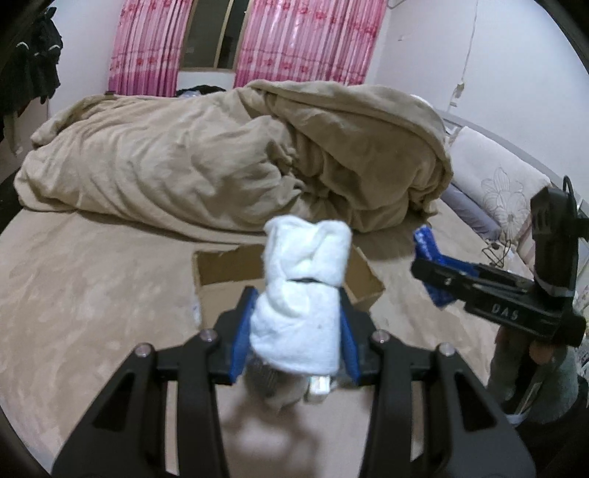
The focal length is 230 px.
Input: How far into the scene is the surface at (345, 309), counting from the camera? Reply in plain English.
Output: Roughly 9.6 cm from the viewpoint.
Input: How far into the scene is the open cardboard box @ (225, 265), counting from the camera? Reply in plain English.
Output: Roughly 30.8 cm from the viewpoint.
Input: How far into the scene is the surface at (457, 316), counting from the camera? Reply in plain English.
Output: Roughly 38.3 cm from the viewpoint.
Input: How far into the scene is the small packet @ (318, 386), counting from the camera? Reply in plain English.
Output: Roughly 20.4 cm from the viewpoint.
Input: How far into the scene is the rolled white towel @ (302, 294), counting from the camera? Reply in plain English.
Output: Roughly 9.9 cm from the viewpoint.
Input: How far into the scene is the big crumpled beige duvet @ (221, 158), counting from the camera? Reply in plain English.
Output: Roughly 34.9 cm from the viewpoint.
